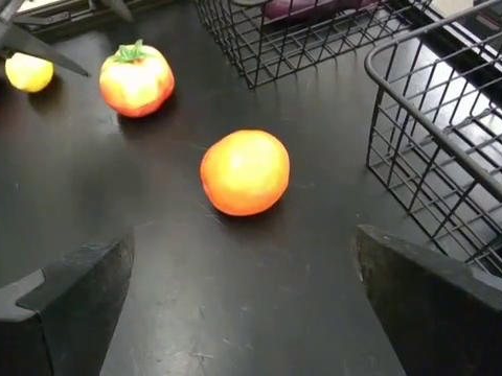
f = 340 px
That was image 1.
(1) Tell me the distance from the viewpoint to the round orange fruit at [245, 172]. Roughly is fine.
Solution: 11 inches, roughly.
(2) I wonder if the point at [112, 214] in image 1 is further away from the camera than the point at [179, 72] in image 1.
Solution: no
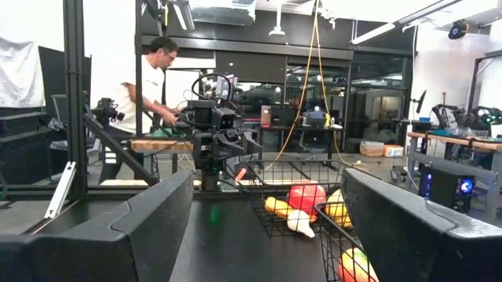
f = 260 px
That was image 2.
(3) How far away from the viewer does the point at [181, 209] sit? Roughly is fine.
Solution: Roughly 4 inches.
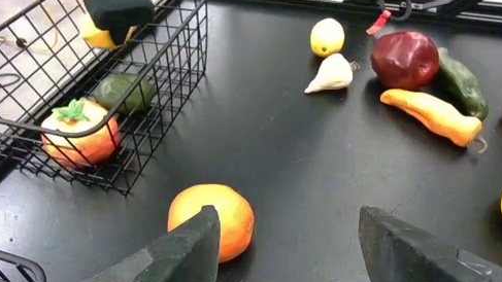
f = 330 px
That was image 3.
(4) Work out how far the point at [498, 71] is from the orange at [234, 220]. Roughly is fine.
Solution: Around 18 inches.
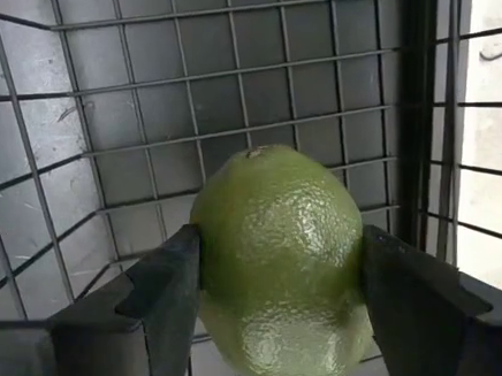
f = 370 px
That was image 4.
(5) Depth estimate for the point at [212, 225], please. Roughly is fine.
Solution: 4 inches.
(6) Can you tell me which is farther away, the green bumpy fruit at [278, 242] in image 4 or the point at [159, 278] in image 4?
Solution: I'd go with the green bumpy fruit at [278, 242] in image 4.
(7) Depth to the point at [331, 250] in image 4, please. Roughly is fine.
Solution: Roughly 4 inches.
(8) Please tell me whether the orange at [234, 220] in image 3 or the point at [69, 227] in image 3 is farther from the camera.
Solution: The point at [69, 227] in image 3, it's more distant.
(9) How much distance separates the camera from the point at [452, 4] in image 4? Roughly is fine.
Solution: Its depth is about 7 inches.
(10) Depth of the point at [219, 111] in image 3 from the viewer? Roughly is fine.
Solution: Maybe 18 inches.
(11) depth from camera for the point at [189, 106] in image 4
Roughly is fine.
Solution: 7 inches or so.
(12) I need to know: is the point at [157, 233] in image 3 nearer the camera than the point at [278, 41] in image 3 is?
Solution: yes
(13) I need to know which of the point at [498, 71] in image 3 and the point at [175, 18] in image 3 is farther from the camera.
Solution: The point at [175, 18] in image 3 is more distant.
